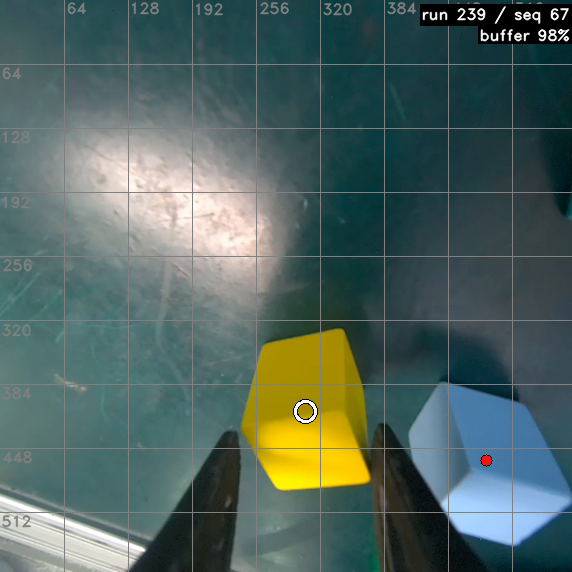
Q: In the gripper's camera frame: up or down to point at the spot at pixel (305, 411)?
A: up
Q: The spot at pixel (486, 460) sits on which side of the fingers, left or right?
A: right
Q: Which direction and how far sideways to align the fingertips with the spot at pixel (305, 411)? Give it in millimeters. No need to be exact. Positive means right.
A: +3
